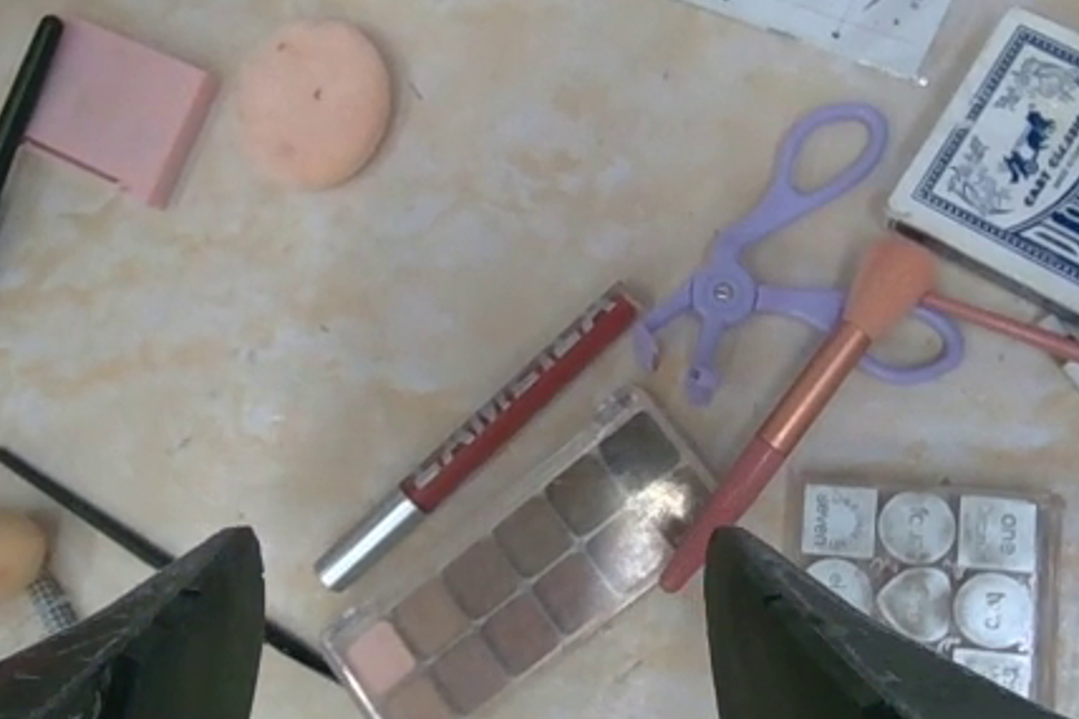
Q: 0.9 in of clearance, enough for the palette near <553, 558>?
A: No
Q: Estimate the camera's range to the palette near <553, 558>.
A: Roughly 13.0 in
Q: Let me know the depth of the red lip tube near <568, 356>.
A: Roughly 13.0 in
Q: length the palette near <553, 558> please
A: Roughly 5.1 in
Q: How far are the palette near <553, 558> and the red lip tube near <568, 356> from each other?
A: Roughly 2.4 in
